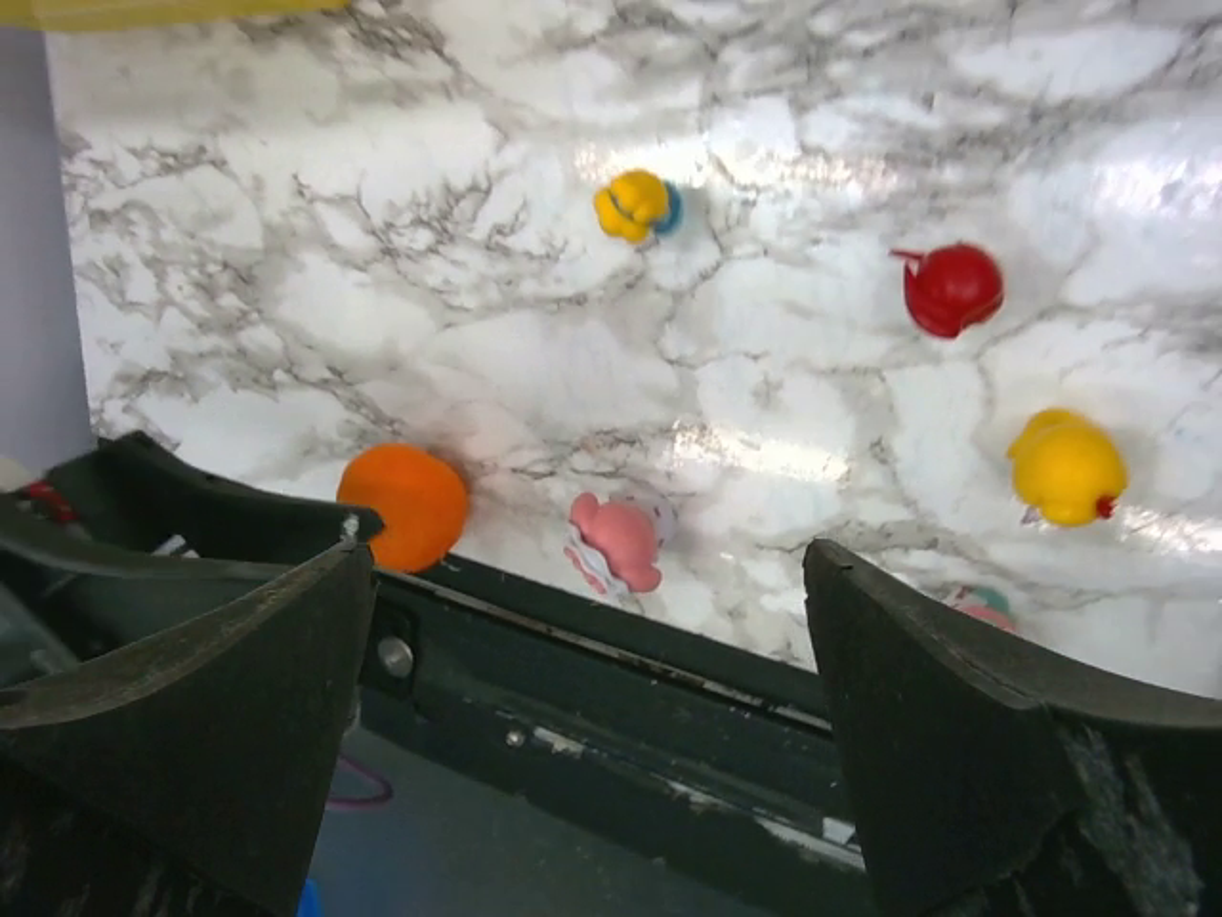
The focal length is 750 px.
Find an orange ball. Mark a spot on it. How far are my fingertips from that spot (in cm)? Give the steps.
Where the fingertips would meet: at (585, 561), depth ≈ 14.9 cm
Orange ball: at (417, 495), depth ≈ 41.5 cm
Forward = object depth − fingertip depth = 41.5 − 14.9 = 26.6 cm
Right of the fingertips ≈ -10.4 cm
Down from the fingertips ≈ -0.1 cm
Straight-line distance = √(forward² + right² + down²) = √(26.6² + (-10.4)² + (-0.1)²) = 28.6 cm
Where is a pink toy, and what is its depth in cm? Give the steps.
Position in the image: (617, 535)
Edges: (568, 542), (665, 542)
Apparent size = 665 − 568 = 97 px
Physical size ≈ 5.0 cm
Depth = focal length × physical size / apparent size = 750 × 5.0 / 97 = 38.7 cm
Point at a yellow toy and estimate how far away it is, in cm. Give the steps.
Position in the image: (1072, 476)
Edges: (1039, 510), (1099, 428)
Apparent size = √((1099 − 1039)² + (510 − 428)²) = 102 px
Physical size ≈ 3.7 cm
Depth = focal length × physical size / apparent size = 750 × 3.7 / 102 = 27.2 cm
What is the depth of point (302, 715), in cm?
11.5
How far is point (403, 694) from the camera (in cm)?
52.7
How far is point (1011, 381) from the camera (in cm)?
32.2
